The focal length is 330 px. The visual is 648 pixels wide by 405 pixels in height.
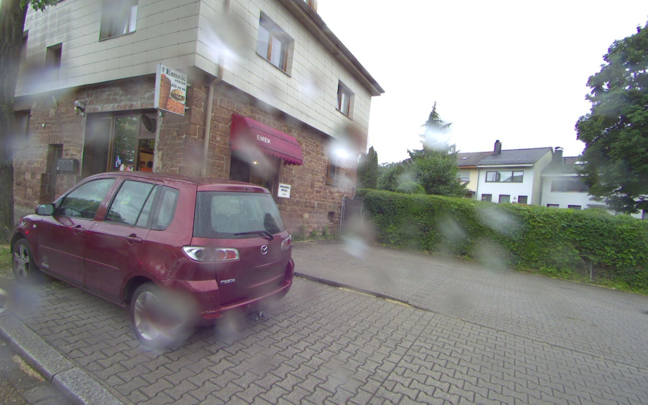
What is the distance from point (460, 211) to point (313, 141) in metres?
5.75

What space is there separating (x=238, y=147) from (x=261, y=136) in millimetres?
638

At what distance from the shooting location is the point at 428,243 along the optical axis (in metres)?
12.3

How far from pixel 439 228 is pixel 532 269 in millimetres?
3099

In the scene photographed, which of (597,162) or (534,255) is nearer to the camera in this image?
(534,255)

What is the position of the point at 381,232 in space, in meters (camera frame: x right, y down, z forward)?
(2.20, 0.80, 13.07)

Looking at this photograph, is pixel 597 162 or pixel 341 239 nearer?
pixel 341 239

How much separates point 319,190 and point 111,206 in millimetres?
9456

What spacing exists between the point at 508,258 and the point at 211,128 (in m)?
9.90

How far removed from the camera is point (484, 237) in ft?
37.4

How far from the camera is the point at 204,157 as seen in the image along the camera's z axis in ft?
25.3

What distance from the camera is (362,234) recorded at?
44.6 ft

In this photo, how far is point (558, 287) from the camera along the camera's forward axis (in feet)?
27.9

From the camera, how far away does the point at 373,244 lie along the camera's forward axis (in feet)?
42.8

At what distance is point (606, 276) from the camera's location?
9.83m

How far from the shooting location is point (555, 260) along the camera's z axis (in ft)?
34.6

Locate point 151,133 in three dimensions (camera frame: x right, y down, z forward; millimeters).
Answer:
(-4416, -1904, 8427)

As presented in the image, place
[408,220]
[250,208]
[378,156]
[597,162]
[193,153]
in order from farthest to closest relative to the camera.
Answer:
[378,156]
[597,162]
[408,220]
[193,153]
[250,208]

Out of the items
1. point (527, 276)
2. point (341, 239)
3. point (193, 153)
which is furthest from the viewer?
point (341, 239)

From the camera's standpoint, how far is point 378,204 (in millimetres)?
13210

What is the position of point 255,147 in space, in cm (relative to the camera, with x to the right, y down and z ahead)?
(-172, -150, 815)

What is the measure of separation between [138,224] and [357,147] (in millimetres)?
11964

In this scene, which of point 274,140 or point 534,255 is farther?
point 534,255
